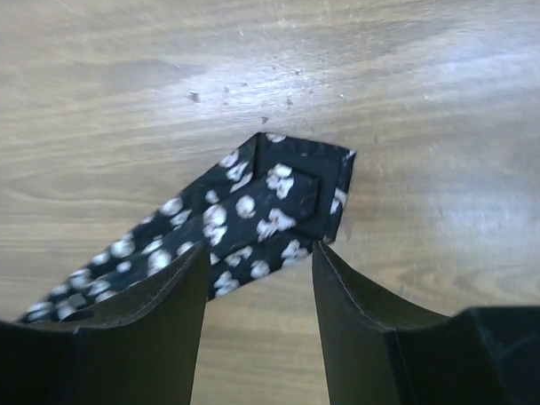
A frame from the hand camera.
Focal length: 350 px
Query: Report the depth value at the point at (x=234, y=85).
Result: approx. 8.0 inches
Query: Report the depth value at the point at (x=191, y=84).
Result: approx. 8.3 inches
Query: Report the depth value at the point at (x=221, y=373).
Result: approx. 10.3 inches
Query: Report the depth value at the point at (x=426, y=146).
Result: approx. 7.2 inches
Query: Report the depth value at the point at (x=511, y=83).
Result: approx. 6.5 inches
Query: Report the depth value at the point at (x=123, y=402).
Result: approx. 2.7 inches
